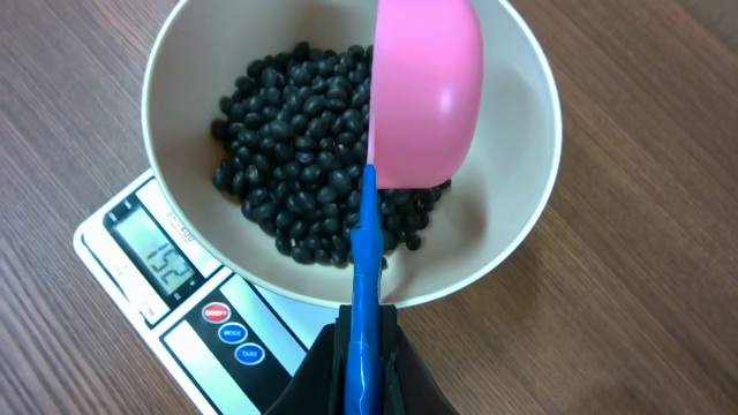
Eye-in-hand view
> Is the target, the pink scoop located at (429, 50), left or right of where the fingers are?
right
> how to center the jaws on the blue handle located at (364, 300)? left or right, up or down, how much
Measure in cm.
right 0.0 / up 2.0
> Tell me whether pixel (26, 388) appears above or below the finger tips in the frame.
Below.
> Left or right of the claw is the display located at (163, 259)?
left
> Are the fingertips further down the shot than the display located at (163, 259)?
Yes.
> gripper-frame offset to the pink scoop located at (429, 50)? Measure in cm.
right 1.8 / up 6.8 / forward 4.4
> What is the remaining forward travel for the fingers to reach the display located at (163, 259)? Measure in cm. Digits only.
10.2
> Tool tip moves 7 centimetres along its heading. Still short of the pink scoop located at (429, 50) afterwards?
No.
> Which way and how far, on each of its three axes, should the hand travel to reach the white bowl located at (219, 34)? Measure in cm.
left 6.7 / up 7.2 / forward 11.5
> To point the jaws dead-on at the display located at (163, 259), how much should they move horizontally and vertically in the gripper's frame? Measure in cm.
left 11.2 / down 4.1
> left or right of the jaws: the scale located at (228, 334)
left
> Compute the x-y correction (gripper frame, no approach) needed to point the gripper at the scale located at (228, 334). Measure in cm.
left 7.3 / down 7.4
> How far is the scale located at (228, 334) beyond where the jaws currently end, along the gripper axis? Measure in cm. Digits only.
8.0
